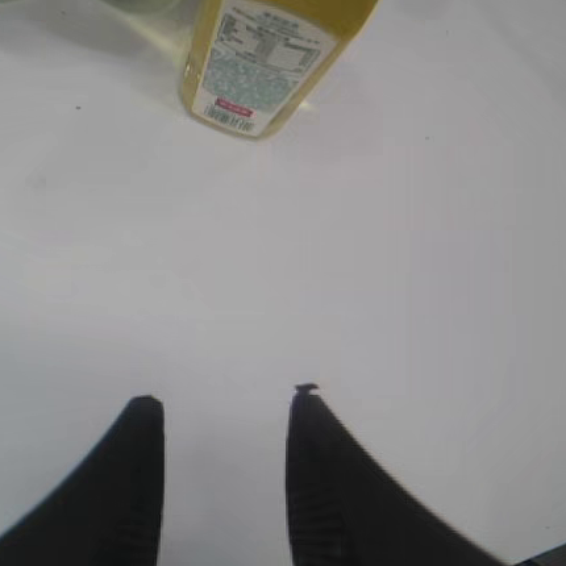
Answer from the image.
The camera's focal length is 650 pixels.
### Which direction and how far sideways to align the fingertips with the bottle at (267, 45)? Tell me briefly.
0.6 inches right or so.

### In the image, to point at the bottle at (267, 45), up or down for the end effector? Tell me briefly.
Up, as the camera sees it.

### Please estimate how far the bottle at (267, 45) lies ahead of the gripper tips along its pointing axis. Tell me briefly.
Looks like 6.0 inches.

